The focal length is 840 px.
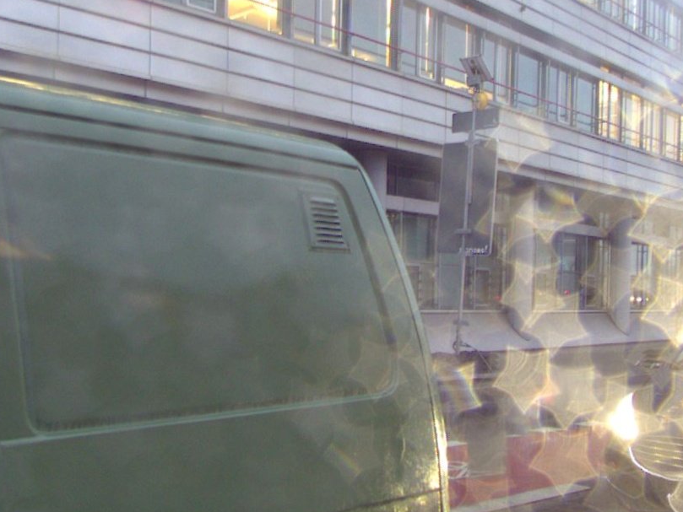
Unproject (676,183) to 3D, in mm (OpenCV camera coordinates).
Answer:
(10464, -2134, 27377)

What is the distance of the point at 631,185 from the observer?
25.2 meters

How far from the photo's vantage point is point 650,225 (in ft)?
95.4

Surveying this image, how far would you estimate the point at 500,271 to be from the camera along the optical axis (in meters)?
22.2

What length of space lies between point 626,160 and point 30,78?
81.4ft

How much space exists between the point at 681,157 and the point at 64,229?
28584 millimetres

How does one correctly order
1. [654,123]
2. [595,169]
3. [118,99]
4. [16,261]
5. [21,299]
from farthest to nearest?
[654,123]
[595,169]
[118,99]
[21,299]
[16,261]

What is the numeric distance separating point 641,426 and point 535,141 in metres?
16.0

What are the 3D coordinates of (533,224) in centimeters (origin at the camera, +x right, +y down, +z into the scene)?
(481, -72, 2172)

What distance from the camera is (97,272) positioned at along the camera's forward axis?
138cm

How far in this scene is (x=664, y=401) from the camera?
5495 millimetres

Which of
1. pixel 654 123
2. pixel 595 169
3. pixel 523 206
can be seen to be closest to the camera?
pixel 523 206

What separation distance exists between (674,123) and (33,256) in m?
29.9

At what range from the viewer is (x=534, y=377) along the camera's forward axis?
53.0 feet

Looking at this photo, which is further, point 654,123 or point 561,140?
point 654,123

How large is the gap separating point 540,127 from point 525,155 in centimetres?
96

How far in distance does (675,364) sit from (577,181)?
1705 cm

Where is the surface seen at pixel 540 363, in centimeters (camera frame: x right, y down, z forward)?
(436, 231, 1876)

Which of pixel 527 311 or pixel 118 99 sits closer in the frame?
pixel 118 99

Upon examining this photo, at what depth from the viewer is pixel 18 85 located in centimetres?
149

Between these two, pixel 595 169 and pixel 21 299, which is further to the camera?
pixel 595 169

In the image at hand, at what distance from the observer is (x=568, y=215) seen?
2498cm

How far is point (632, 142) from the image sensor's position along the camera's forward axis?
2478 cm
